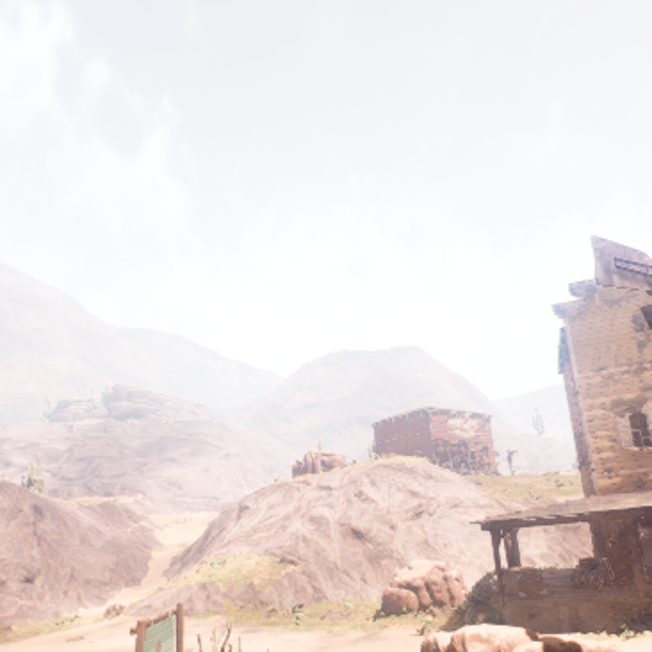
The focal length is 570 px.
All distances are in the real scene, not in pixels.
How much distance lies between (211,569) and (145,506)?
32186 millimetres

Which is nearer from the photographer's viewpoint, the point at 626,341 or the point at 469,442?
the point at 626,341

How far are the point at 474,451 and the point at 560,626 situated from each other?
41.4 meters

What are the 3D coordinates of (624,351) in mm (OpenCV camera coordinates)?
(12010, 1136, 21820)

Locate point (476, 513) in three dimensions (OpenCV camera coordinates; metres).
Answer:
(9.64, 12.14, 34.59)

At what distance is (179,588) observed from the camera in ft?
99.3

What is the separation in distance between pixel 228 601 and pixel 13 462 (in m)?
52.2

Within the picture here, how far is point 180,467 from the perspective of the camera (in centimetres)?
6966

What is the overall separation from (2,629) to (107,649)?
11.2 metres

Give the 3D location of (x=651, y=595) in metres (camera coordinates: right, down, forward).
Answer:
(10.20, 8.52, 16.27)

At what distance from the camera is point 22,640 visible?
27833 millimetres

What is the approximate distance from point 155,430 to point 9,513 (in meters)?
36.2

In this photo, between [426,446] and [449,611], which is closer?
[449,611]

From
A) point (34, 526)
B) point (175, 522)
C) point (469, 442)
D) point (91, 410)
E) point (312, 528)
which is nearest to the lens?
point (312, 528)

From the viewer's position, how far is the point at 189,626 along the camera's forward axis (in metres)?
26.3

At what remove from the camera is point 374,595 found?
95.8ft

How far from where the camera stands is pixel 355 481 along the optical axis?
125 feet

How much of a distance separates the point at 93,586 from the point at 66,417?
48395 mm

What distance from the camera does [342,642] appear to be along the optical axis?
19172 millimetres

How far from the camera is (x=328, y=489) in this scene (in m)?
38.1

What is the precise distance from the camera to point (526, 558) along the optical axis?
32612 mm

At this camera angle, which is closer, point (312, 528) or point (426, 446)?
point (312, 528)

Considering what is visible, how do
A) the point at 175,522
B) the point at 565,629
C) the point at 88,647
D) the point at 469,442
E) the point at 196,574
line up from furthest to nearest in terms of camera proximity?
the point at 175,522
the point at 469,442
the point at 196,574
the point at 88,647
the point at 565,629
